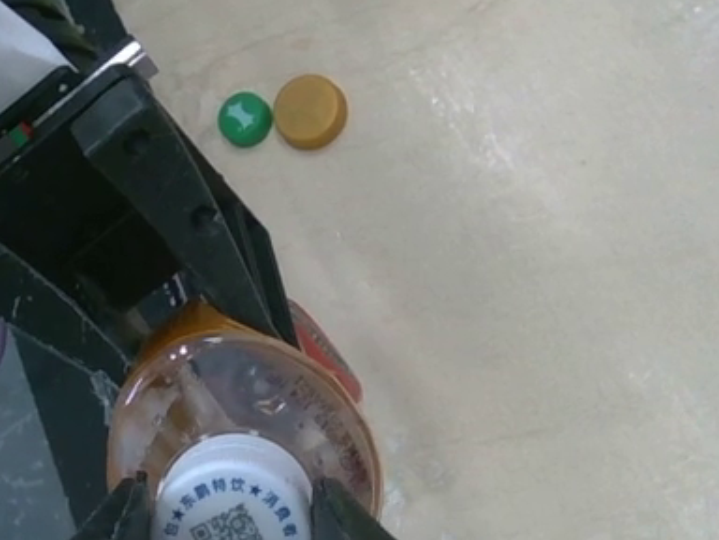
camera to the surface at x=626, y=482 distance pls
about 38.3 cm
camera to the surface at x=609, y=495 distance pls
about 38.4 cm
camera to the surface at x=182, y=426 distance pls
about 17.4 cm
camera to the surface at x=117, y=119 distance pls
about 20.1 cm
camera to the surface at x=205, y=484 distance pls
about 12.4 cm
